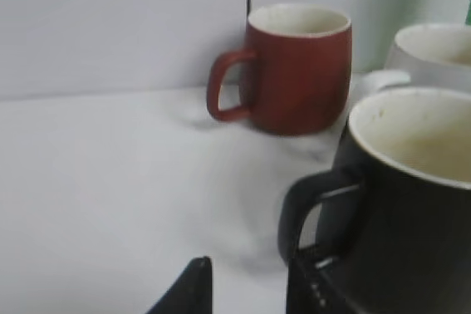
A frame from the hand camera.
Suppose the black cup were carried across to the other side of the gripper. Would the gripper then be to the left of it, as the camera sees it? no
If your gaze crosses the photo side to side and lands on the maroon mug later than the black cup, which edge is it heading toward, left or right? left
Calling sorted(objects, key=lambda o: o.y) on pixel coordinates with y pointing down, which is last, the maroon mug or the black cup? the black cup
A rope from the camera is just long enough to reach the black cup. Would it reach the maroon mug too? no
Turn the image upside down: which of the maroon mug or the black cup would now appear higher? the black cup
